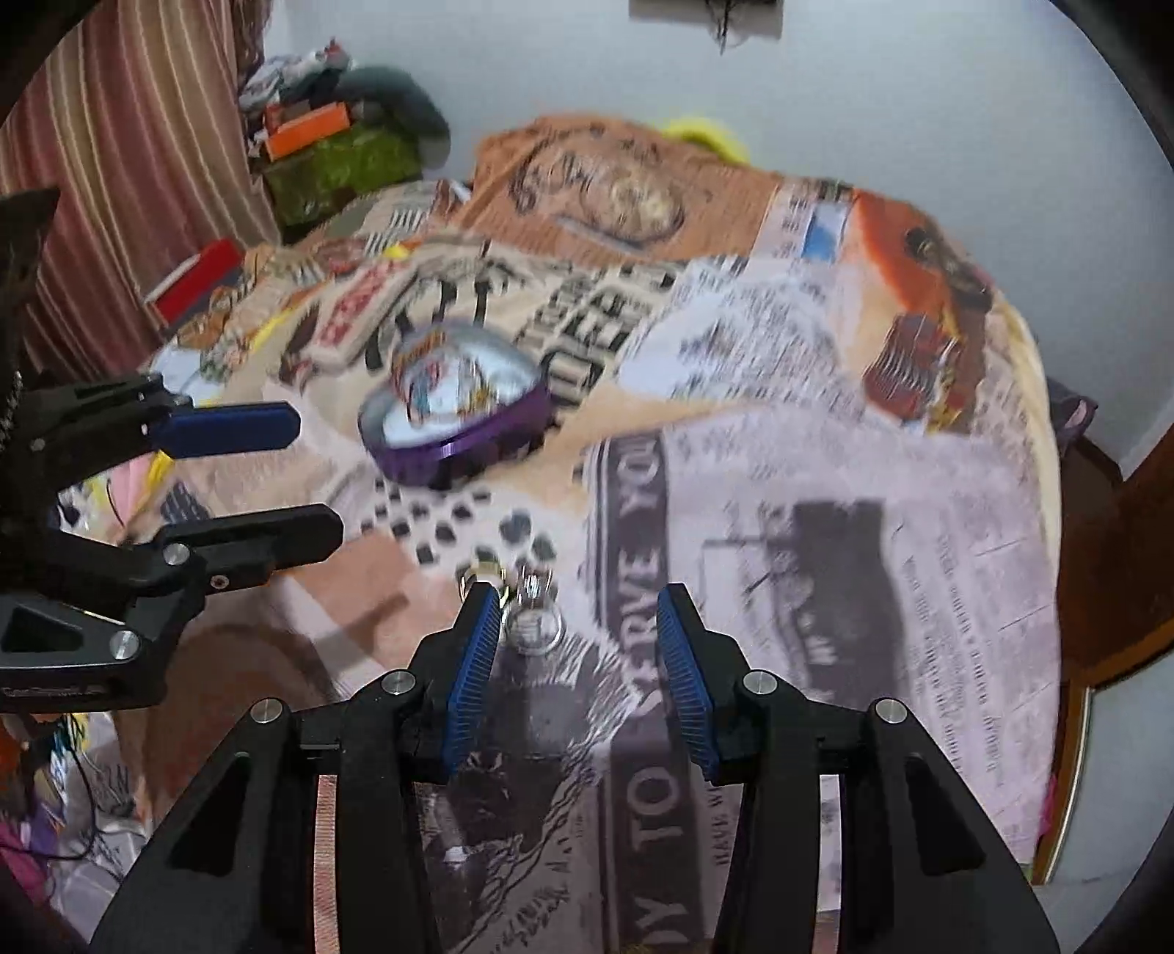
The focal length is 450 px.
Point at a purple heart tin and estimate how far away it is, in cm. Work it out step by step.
Position in the image: (462, 398)
Edges: (362, 440), (536, 364)
Size in pixels = sqrt((536 - 362)^2 + (440 - 364)^2) = 190 px
Real size ≈ 10.0 cm
Depth = focal length * real size / size in pixels = 450 * 10.0 / 190 = 23.7 cm
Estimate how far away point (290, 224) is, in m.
1.29
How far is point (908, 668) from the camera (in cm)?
14.5
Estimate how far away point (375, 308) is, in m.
0.31
